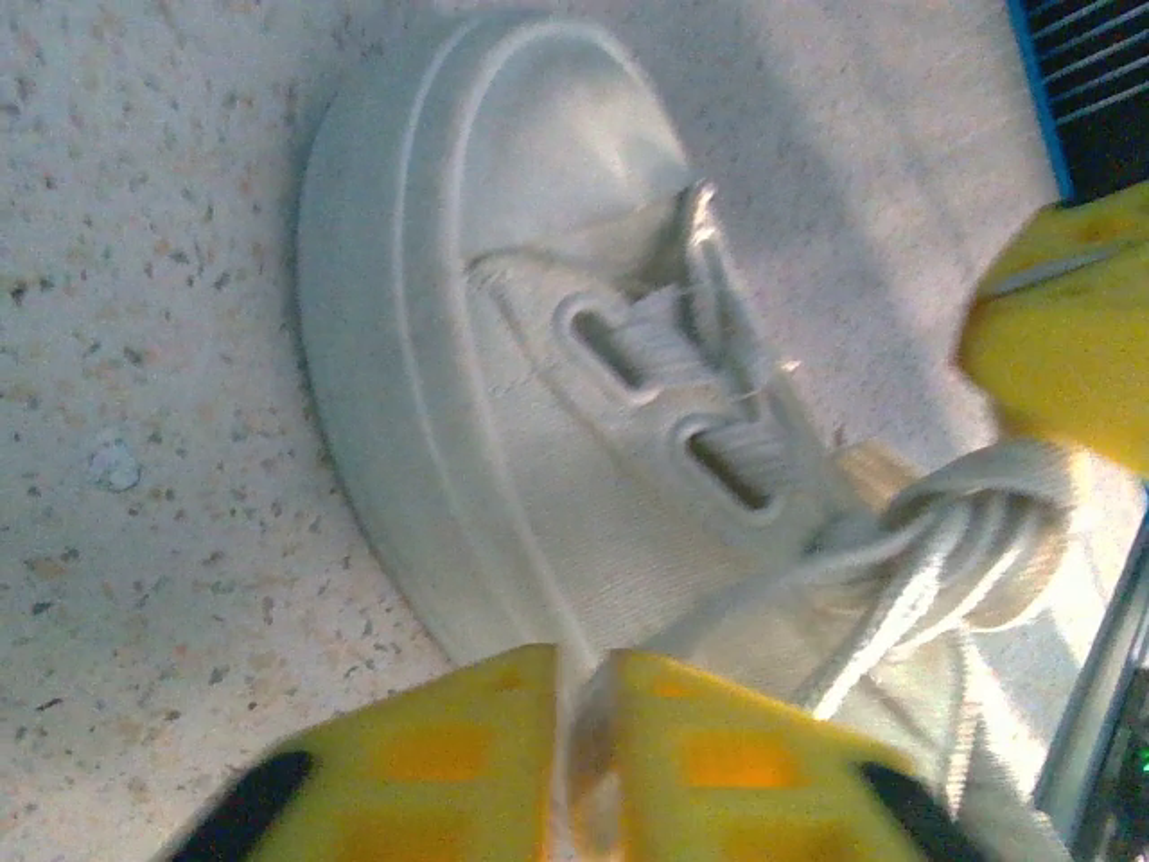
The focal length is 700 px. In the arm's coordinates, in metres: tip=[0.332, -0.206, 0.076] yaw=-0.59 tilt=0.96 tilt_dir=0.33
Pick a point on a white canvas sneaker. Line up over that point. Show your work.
White canvas sneaker: at (591, 451)
Going straight down, the gripper lands at: (372, 655)
Gap right in the picture ≈ 0.017 m
Gap up in the picture ≈ 0.038 m
Picture right, in the arm's axes = (cos(yaw), sin(yaw)) = (cos(-0.59), sin(-0.59)) = (0.831, -0.556)
Picture up, in the arm's axes = (-sin(yaw), cos(yaw)) = (0.556, 0.831)
Move = gap right · picture right + gap up · picture up = 0.017 · (0.831, -0.556) + 0.038 · (0.556, 0.831) = (0.035, 0.022) m
Goal = tip + move = (0.332, -0.206) + (0.035, 0.022) = (0.367, -0.184) m
Length of the move = √(0.035² + 0.022²) = 0.041 m
Lined up already (within 0.02 m)? 0.041 ≥ 0.02, so no
